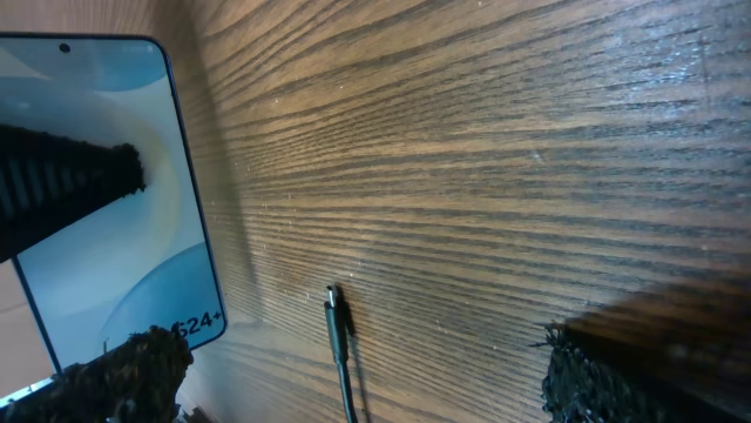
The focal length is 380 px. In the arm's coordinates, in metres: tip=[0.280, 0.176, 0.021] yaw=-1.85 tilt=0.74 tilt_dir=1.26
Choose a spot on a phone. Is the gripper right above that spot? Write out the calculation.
Phone: pixel (119, 274)
Where the gripper would land: (452, 286)
Error right in the picture ≈ -0.137 m
Error up in the picture ≈ -0.028 m (as if seen from straight overhead; perspective puts the point's pixel above the landing spot)
Picture right, in the arm's axes = (cos(yaw), sin(yaw)) = (cos(-1.85), sin(-1.85)) = (-0.276, -0.961)
Picture up, in the arm's axes = (-sin(yaw), cos(yaw)) = (0.961, -0.276)
Move = error right × picture right + error up × picture up = -0.137 × (-0.276, -0.961) + (-0.028) × (0.961, -0.276) = (0.011, 0.139) m
Target = tip + move = (0.280, 0.176) + (0.011, 0.139) = (0.291, 0.315) m
Distance to move = √(0.011² + 0.139²) = 0.139 m
Lined up (within 0.02 m)? 0.139 ≥ 0.02, so no
